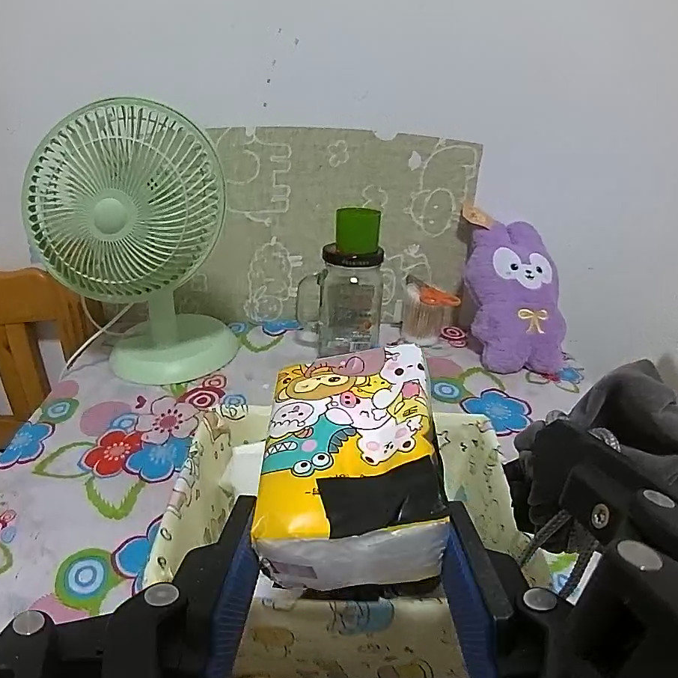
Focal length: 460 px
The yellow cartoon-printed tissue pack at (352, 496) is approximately 46 mm in width.
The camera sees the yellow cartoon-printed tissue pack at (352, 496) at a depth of 108 mm.
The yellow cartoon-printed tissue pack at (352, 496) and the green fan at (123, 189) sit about 382 mm from each other.
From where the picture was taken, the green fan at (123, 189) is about 356 mm away.
